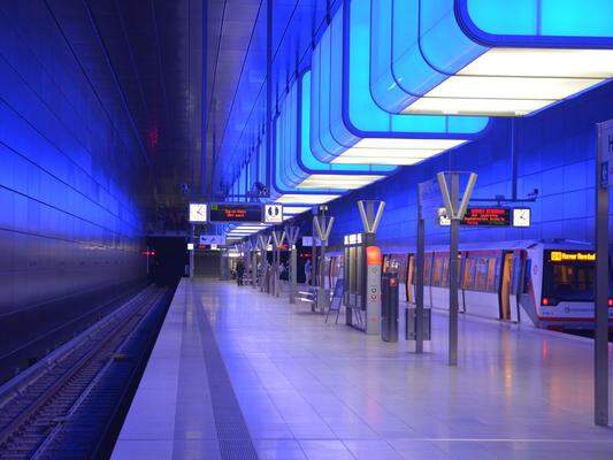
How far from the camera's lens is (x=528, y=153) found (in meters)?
32.1

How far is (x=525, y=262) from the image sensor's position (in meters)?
26.4

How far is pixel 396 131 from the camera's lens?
20262 mm

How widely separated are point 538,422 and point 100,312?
27.9 metres

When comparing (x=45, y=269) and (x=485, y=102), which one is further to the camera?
(x=45, y=269)

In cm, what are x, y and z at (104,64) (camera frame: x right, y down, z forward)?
(-636, -519, 2951)

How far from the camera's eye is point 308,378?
12352 millimetres

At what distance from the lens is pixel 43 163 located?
20667 mm

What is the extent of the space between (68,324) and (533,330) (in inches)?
481

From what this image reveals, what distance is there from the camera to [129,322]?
34.9 metres

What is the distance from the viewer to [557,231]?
3014 centimetres

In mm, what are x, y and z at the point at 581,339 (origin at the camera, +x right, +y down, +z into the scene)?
(5792, 2314, 19771)

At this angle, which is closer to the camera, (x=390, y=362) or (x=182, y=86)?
(x=390, y=362)

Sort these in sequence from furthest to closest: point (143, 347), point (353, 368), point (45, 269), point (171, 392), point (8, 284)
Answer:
point (143, 347)
point (45, 269)
point (8, 284)
point (353, 368)
point (171, 392)

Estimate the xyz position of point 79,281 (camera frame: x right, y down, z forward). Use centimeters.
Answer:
(-685, 155, 2840)

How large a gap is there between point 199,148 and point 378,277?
98.1 feet

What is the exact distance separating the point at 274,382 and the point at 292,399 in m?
1.53

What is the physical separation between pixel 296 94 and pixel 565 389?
23035 mm

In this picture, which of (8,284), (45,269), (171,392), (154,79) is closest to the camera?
(171,392)

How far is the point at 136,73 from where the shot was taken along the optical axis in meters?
30.6

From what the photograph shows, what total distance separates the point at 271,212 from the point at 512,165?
8.93m

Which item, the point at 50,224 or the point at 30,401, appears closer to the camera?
the point at 30,401

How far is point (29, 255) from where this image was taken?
61.5 feet
